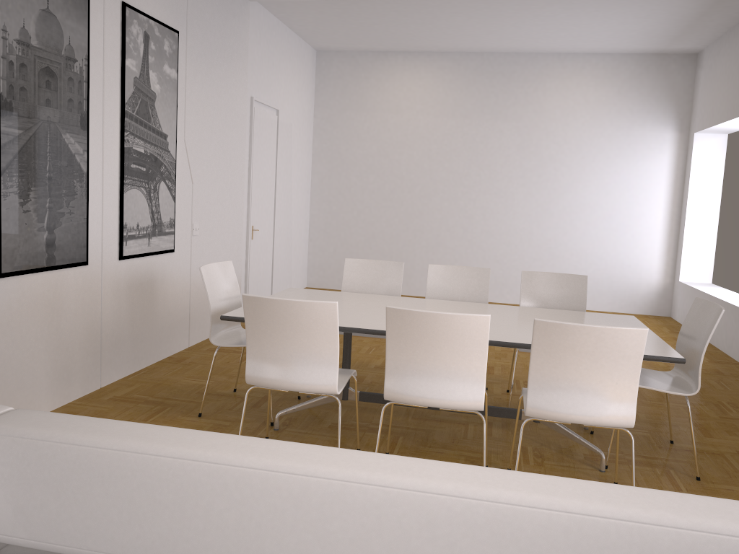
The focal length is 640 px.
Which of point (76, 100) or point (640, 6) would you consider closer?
point (76, 100)

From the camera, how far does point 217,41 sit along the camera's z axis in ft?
19.1

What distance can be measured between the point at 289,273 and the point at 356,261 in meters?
3.98

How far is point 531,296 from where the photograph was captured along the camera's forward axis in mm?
4746

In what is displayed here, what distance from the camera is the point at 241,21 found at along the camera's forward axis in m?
6.31

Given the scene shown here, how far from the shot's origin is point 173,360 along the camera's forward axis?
5.25m

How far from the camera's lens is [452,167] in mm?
9141

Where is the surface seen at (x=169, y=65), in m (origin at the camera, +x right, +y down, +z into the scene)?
(-1.56, -1.55, 5.01)

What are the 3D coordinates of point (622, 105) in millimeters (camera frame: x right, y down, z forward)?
(3407, -2128, 8618)

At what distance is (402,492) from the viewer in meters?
1.28

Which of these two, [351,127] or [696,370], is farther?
[351,127]

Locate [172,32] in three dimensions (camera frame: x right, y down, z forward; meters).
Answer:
(-1.54, -1.82, 5.01)

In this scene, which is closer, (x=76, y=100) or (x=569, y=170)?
(x=76, y=100)

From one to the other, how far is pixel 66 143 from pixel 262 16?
4.01m

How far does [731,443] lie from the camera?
402 centimetres

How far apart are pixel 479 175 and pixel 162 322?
5334 mm

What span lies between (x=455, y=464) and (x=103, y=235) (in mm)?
3641

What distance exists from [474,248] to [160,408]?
5.94 metres

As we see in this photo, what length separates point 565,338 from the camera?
2.78m

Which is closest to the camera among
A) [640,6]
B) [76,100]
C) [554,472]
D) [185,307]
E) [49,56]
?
[554,472]

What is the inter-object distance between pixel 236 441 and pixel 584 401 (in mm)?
1893

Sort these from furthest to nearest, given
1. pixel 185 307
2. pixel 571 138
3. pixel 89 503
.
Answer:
pixel 571 138 > pixel 185 307 > pixel 89 503

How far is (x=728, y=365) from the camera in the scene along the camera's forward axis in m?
6.10
